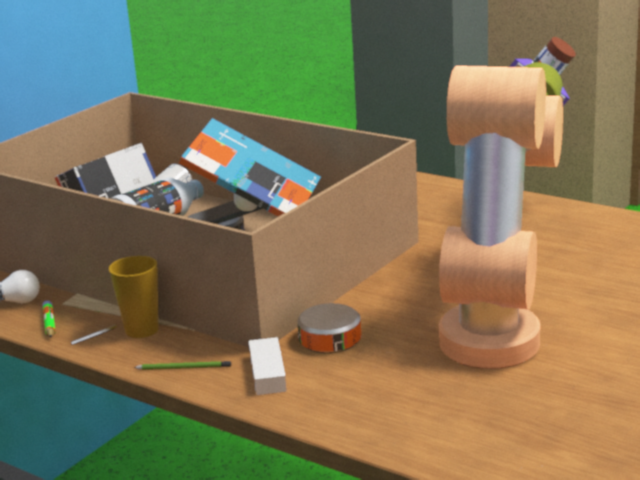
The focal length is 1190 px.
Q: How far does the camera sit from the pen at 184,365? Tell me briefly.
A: I'd estimate 1.55 metres.
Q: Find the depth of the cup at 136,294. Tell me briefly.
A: 1.61 metres from the camera.
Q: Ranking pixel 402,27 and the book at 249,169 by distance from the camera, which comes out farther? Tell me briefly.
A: Pixel 402,27 is farther.
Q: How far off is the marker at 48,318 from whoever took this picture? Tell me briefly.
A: That's 1.69 metres.
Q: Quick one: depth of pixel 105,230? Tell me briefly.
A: Close to 1.69 metres.
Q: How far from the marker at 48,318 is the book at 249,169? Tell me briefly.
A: About 0.37 metres apart.
